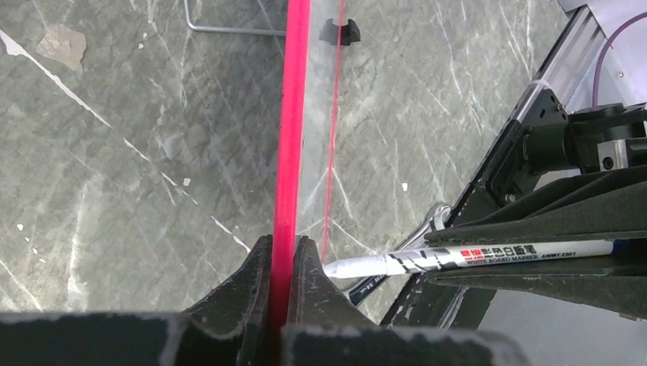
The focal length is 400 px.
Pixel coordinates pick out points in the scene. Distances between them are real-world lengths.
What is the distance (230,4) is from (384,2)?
0.188 metres

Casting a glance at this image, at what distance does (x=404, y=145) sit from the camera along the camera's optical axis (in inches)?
18.37

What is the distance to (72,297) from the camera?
0.964 feet

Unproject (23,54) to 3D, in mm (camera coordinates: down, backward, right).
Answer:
(-98, -291, -229)

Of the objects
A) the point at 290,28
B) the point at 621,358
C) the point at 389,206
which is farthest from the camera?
the point at 621,358

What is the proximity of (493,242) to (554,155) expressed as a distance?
0.428m

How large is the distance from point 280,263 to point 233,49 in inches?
12.32

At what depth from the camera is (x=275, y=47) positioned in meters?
0.396

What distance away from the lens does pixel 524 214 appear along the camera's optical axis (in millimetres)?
183

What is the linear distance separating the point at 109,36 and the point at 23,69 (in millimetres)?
70

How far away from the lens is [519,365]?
35 millimetres

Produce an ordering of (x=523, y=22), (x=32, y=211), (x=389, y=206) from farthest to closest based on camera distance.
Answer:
(x=523, y=22), (x=389, y=206), (x=32, y=211)

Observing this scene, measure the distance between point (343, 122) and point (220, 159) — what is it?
0.142 meters

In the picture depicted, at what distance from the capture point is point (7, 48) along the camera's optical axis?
0.287 meters

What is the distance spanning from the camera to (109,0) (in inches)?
12.77

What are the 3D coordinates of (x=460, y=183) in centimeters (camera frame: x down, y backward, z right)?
(0.1, -50.6, 17.2)

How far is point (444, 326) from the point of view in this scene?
47.0 cm

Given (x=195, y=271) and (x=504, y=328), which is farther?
(x=504, y=328)

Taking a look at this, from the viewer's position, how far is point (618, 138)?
0.436m

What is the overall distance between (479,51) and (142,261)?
19.00 inches

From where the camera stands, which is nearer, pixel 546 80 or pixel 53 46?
pixel 53 46

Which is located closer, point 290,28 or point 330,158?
point 290,28

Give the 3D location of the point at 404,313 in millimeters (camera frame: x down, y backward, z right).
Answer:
(148, -446, 91)
